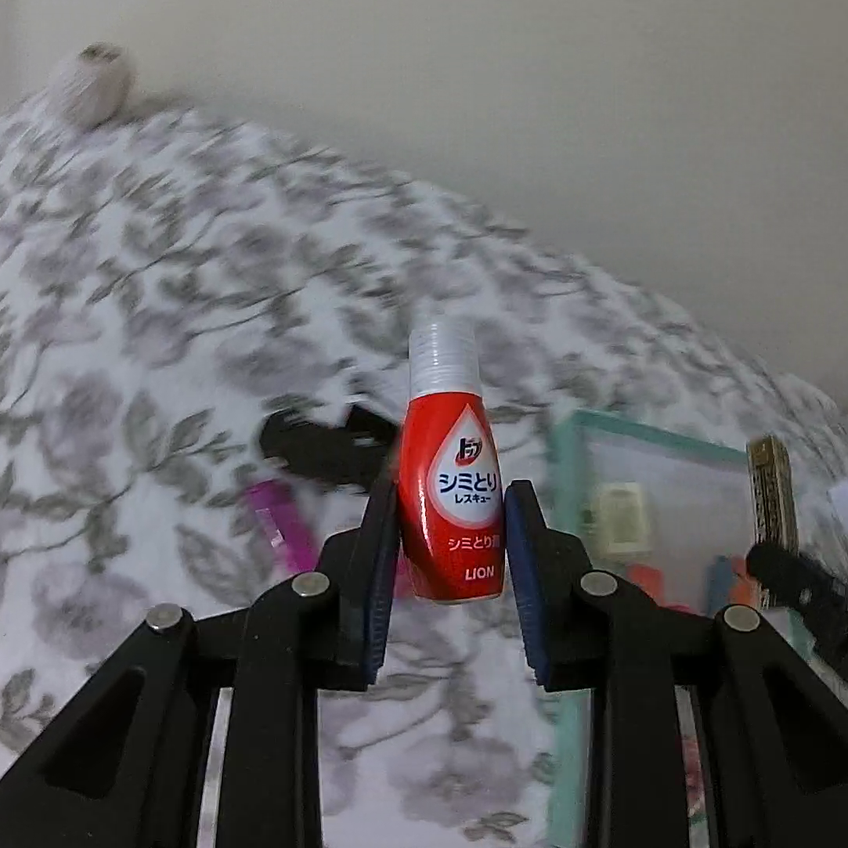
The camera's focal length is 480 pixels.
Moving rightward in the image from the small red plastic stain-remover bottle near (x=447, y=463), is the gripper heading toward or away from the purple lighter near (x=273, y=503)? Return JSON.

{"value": "away from"}

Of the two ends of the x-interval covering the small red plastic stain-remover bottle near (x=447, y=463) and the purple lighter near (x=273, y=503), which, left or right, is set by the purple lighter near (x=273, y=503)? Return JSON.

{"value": "left"}

